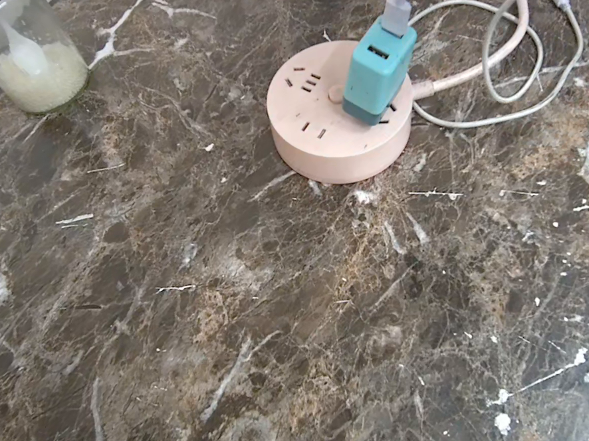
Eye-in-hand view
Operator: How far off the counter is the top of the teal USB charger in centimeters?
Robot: 8.2 centimeters
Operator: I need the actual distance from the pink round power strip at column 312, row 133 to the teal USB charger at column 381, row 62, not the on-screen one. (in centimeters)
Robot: 6.7 centimeters
